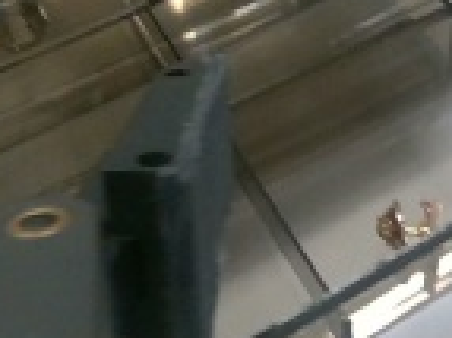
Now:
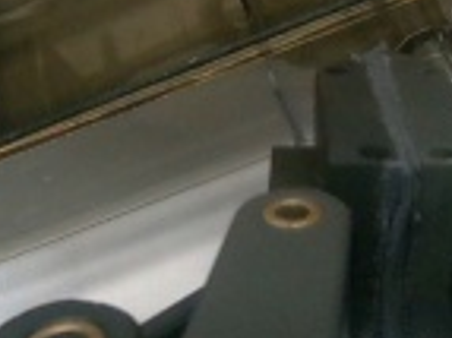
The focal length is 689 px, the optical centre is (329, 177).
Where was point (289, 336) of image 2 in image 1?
on the gripper
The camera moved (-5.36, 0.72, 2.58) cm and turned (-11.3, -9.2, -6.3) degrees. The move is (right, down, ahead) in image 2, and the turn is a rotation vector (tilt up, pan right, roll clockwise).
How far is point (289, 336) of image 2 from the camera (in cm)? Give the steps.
In image 1: it moves with the camera, so can't triangulate
Depth ≈ 6.2 cm
